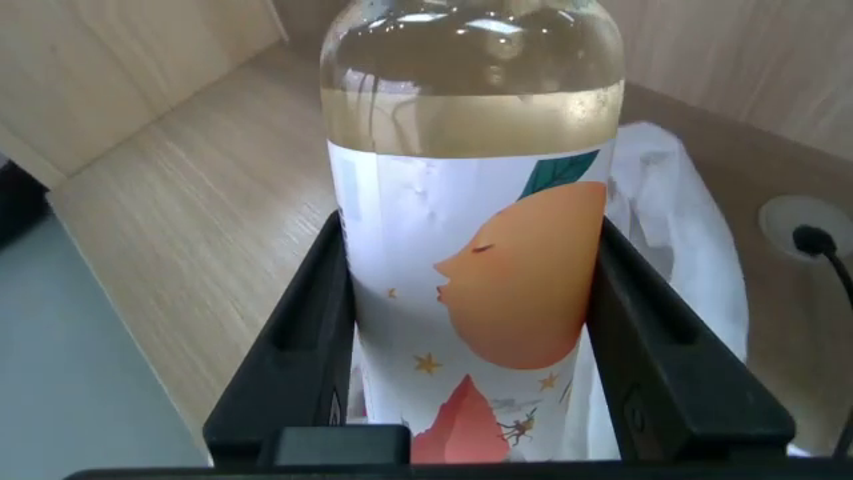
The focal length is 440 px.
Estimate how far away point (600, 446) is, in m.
0.24
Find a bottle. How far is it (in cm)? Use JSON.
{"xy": [475, 267], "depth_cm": 8.4}
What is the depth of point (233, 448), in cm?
6.4
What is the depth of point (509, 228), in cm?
8.0
